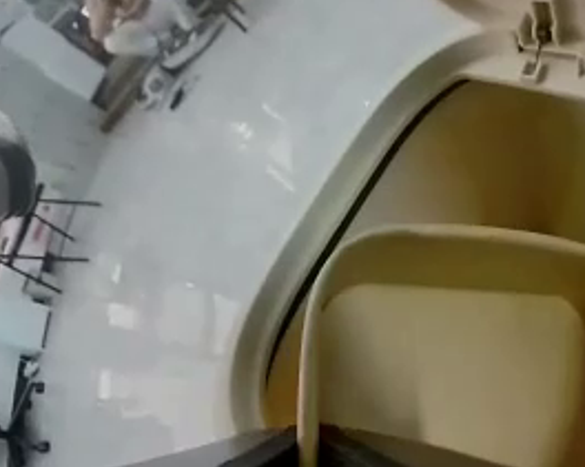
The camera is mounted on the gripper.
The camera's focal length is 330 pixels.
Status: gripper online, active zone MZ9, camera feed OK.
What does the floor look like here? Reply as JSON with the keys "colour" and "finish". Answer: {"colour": "light grey", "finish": "shiny"}
Of the two, point (222, 162) and point (34, 63), which one is farther back? Use a full sentence. Answer: Between point (34, 63) and point (222, 162), the one that lies farther from the camera is point (34, 63).
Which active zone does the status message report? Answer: MZ9
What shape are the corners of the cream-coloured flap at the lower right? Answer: Rounded
Which is nearest the camera out of point (541, 27) and point (286, 131)? Use a full sentence. Answer: Weighing point (541, 27) against point (286, 131) for camera distance, the nearer is point (541, 27).
Would point (49, 80) be farther from the viewpoint than point (324, 36)? Answer: yep
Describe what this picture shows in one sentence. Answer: A close view from above of a cream plastic bin with its flap tilted into the opening, standing on a glossy pale floor with furniture in the background.
How far is the spot seen at (539, 29) from where the picture was taken? Use a full sentence. Answer: The camera is separated from the spot seen at (539, 29) by 106mm.
